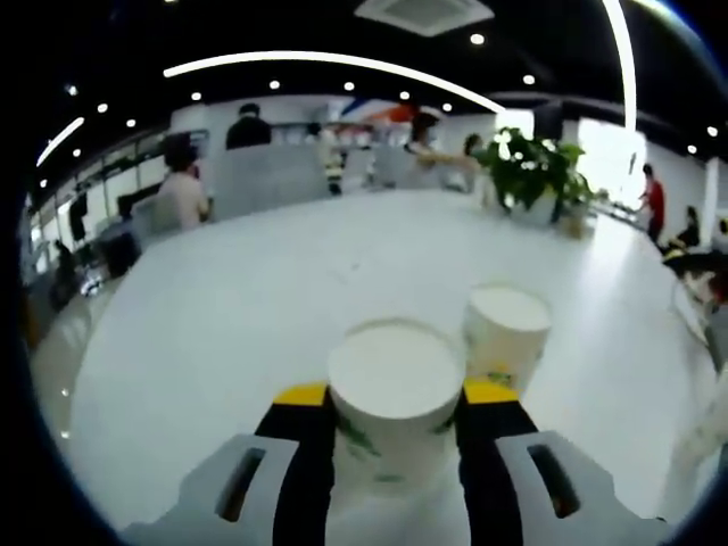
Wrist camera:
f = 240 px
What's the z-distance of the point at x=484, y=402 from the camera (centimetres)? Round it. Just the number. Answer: 8
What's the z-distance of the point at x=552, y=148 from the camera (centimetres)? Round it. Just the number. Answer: 50
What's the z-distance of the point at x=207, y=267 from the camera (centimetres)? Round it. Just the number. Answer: 36
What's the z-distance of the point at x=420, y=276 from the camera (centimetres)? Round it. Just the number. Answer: 33
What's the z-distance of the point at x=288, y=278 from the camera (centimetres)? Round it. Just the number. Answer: 32
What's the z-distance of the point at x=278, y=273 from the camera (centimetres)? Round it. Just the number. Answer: 34
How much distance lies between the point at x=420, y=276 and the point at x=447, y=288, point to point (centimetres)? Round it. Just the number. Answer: 4
